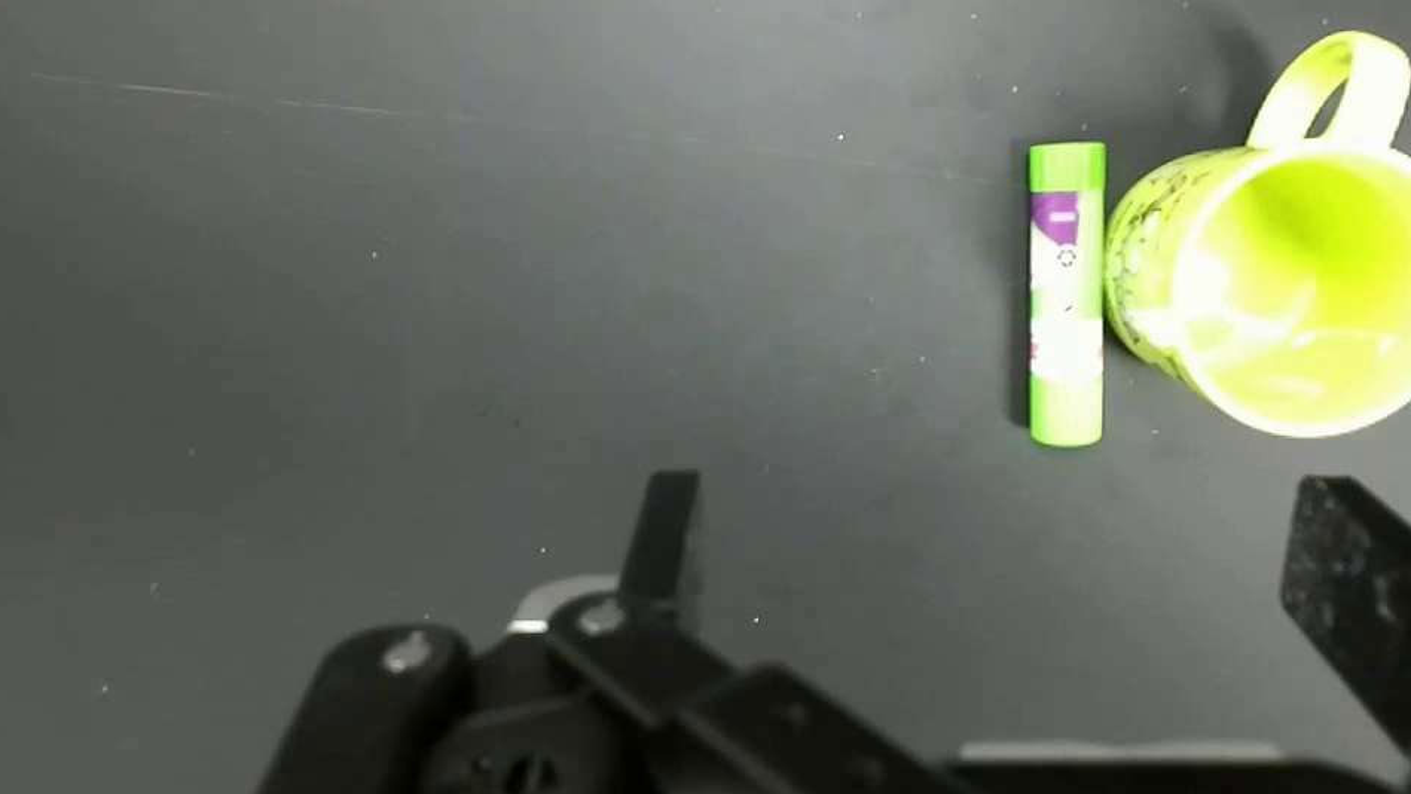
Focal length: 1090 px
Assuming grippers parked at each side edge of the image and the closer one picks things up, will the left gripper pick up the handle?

no

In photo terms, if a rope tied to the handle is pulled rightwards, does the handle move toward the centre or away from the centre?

away from the centre

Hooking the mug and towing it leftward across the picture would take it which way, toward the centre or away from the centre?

toward the centre

